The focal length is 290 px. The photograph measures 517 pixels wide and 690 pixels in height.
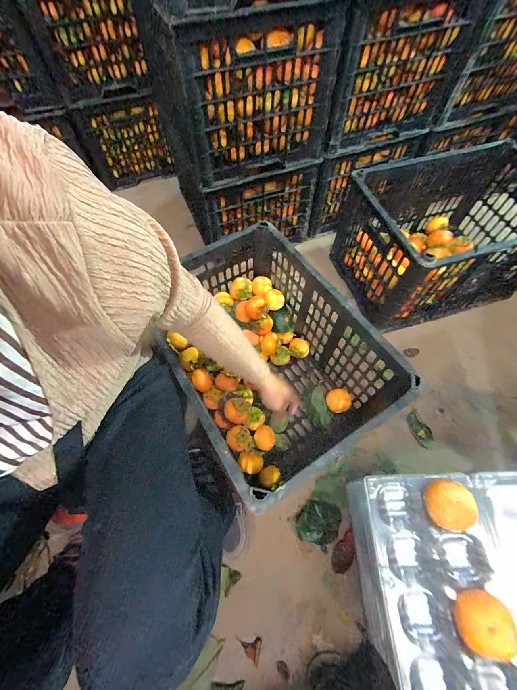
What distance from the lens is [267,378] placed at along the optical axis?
1.732 feet

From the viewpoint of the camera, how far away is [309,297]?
0.649m

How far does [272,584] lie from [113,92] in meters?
1.436

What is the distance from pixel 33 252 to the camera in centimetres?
16.6

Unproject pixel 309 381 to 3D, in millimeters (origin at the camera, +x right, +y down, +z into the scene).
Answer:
(133, 96, 756)

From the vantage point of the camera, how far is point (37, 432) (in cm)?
25.5

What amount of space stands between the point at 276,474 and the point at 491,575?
14.05 inches

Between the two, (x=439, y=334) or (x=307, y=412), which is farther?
(x=439, y=334)

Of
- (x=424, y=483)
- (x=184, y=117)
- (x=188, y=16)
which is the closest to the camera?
(x=424, y=483)

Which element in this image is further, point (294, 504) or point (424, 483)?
point (294, 504)

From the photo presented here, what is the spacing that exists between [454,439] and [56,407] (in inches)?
32.22

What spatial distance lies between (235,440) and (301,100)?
78.1 cm

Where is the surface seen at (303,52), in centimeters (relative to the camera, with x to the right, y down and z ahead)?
(9.1, -59.1, 58.3)

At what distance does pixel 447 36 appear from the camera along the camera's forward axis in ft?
2.196

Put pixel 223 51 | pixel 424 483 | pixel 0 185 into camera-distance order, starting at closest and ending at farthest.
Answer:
pixel 0 185
pixel 424 483
pixel 223 51

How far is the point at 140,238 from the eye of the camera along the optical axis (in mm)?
233

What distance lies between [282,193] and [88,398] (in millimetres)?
784

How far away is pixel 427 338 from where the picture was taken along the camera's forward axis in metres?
0.850

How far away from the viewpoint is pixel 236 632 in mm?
545

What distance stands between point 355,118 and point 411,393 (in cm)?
71.8

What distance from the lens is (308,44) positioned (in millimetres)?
576

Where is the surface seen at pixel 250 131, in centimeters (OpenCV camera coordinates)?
(-1.9, -49.3, 66.6)
